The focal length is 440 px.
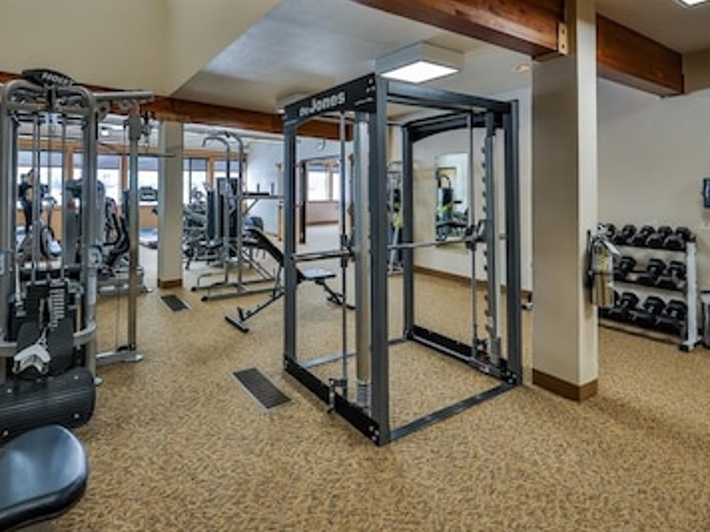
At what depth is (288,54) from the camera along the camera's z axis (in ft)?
12.9

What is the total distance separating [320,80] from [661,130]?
358 cm

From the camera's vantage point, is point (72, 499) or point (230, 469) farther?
point (230, 469)

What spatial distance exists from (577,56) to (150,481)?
3.66 meters

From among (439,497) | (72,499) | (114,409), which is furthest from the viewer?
(114,409)

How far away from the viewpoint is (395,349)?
4.20 m

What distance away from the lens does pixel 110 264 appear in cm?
444

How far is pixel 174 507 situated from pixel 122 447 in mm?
632

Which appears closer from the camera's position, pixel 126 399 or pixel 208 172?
pixel 126 399

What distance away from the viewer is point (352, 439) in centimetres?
271

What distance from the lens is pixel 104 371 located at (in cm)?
343

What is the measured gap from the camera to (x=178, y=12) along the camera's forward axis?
14.8 ft

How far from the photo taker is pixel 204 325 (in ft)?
15.4

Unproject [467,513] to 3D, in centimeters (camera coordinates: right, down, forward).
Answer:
(47, 108, 219)

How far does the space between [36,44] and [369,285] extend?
4.62 meters

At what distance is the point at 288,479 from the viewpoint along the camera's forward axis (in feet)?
7.57

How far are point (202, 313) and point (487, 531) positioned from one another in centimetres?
392

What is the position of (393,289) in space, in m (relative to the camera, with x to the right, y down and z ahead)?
(0.50, 0.29, 6.74)

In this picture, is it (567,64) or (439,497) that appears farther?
(567,64)

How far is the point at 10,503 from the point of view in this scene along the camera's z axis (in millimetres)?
1401

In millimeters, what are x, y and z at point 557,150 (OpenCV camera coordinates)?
(1388, -850, 3199)

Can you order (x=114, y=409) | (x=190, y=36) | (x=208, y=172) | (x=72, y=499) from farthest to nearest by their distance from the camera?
(x=208, y=172) → (x=190, y=36) → (x=114, y=409) → (x=72, y=499)

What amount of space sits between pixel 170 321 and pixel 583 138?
428cm
